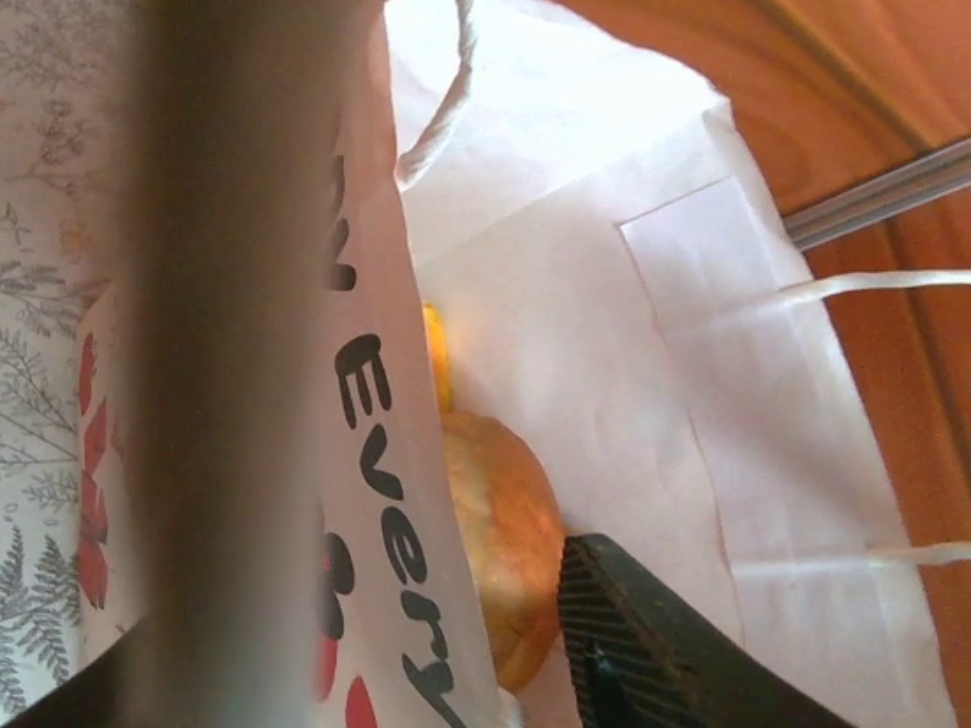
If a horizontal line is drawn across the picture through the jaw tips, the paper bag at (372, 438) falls above it.
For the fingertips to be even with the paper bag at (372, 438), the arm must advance 1.8 cm.
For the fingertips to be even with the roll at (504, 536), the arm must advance 8.1 cm.
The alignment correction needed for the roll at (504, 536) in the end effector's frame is 2.5 cm to the right and 7.0 cm down.
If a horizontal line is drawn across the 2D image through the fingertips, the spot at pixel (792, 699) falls below it.
